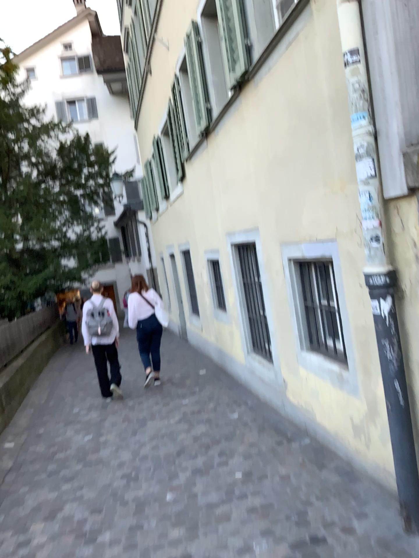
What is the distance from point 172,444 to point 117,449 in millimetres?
566

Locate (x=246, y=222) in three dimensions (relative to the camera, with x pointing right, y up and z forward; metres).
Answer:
(0.38, 0.51, 4.73)

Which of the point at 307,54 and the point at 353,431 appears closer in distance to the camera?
the point at 307,54

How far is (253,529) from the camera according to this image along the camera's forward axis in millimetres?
2654

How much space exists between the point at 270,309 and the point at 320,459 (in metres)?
1.47

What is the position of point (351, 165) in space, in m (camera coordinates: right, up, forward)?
(0.79, 0.59, 2.60)

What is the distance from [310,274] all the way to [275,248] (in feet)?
1.66

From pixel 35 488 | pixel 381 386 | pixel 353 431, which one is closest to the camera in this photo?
pixel 381 386

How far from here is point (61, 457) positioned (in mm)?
4520

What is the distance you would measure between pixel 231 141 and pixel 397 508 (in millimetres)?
3538

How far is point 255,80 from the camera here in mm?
3846

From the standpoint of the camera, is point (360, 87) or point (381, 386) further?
point (381, 386)

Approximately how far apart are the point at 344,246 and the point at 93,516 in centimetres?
245

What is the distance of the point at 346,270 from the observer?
9.47 feet

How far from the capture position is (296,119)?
320cm

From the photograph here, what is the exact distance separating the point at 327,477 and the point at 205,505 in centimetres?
82

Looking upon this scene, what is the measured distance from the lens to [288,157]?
3.45 metres

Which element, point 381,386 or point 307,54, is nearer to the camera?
point 381,386

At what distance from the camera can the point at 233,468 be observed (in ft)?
11.5

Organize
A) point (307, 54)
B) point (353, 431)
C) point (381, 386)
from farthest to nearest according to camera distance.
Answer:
point (353, 431) > point (307, 54) > point (381, 386)

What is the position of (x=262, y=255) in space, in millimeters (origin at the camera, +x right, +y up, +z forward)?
(505, 169, 4438)

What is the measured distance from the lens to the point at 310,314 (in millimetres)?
3795

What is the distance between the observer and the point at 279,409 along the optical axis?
4.52m
